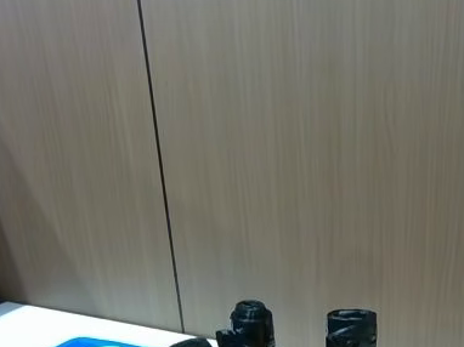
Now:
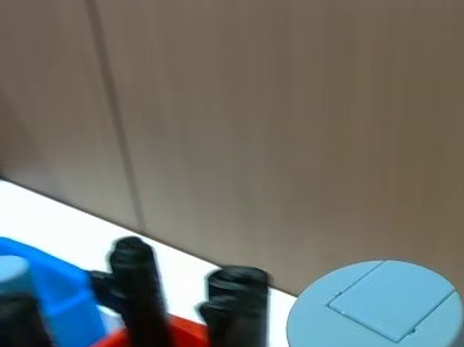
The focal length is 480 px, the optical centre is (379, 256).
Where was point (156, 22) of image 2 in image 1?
[219, 148]
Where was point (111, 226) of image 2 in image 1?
[150, 331]
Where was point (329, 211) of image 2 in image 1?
[375, 280]
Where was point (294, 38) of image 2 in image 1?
[344, 148]
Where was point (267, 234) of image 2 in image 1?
[316, 311]
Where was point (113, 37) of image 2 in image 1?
[176, 163]
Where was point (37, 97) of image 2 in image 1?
[86, 223]
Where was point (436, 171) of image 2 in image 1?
out of view
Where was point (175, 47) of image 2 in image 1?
[236, 166]
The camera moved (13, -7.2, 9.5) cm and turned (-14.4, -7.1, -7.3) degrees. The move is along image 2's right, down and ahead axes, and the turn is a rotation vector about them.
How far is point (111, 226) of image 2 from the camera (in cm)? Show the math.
Match in image 1: (150, 331)
Lens distortion: small
Corrected for the turn = (150, 331) rotated by (14.4, 7.1, 7.3) degrees = (220, 184)
Disparity in x = 220 - 111 = 109 px
Pixels from centre = 220 - 379 = -159 px
Depth = (focal length * move right - pixels from centre * move ahead) / disparity = (480 * 13 - (-159) * 9.5) / 109 = (6240 - (-1510.5)) / 109 = 7750.5 / 109 = 71.1 cm
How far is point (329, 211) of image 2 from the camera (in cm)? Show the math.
Match in image 1: (375, 280)
Lens distortion: small
Corrected for the turn = (375, 280) rotated by (14.4, 7.1, 7.3) degrees = (440, 161)
Disparity in x = 440 - 329 = 111 px
Pixels from centre = 440 - 379 = 61 px
Depth = (focal length * move right - pixels from centre * move ahead) / disparity = (480 * 13 - 61 * 9.5) / 111 = (6240 - 579.5) / 111 = 5660.5 / 111 = 51.0 cm
